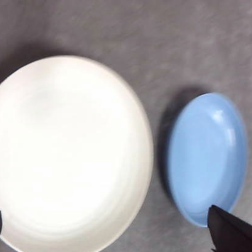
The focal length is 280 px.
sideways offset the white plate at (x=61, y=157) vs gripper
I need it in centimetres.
left by 4.8
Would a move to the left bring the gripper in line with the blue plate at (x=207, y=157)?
No
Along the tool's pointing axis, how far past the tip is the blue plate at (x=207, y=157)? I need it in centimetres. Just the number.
30.4
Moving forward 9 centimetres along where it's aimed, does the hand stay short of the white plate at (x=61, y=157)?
Yes
